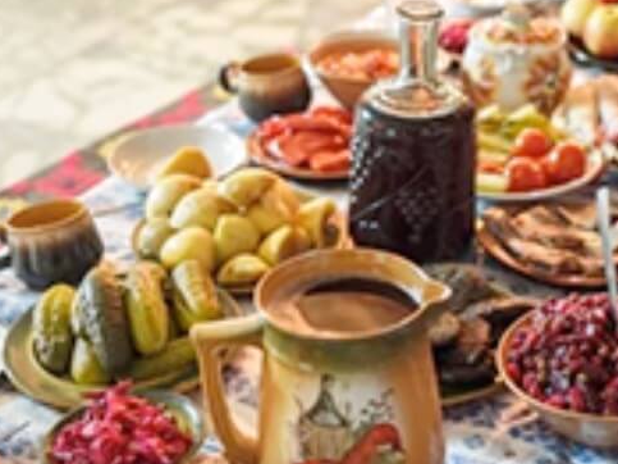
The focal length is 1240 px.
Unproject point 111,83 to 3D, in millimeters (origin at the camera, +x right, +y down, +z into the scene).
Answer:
(-584, -437, 3743)

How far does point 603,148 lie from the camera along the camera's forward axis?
1.61 meters

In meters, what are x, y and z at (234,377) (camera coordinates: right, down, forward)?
(-0.07, 0.15, 1.25)

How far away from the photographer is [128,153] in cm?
168

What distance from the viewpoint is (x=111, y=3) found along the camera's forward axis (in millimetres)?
4387

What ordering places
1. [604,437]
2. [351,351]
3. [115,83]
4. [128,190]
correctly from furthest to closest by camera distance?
[115,83], [128,190], [604,437], [351,351]

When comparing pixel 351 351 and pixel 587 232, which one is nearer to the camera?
pixel 351 351

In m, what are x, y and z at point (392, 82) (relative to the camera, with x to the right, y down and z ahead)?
(0.09, -0.15, 1.29)

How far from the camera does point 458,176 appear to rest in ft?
4.36

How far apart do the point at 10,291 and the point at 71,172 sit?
181 centimetres

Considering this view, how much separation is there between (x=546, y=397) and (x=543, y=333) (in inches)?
2.8

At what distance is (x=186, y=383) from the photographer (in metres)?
1.20

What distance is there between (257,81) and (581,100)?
0.45 m

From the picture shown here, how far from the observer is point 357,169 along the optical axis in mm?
1355

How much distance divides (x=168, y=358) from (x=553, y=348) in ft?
1.21

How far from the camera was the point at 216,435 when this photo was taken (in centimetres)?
101

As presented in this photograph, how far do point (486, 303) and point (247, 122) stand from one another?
0.64 metres

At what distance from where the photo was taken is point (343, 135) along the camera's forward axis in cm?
163

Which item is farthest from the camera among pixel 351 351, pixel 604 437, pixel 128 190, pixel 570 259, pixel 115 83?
pixel 115 83

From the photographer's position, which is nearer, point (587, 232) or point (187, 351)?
point (187, 351)

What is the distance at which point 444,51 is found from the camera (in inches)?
76.8

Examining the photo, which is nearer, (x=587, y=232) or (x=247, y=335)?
(x=247, y=335)

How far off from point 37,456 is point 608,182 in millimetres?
824
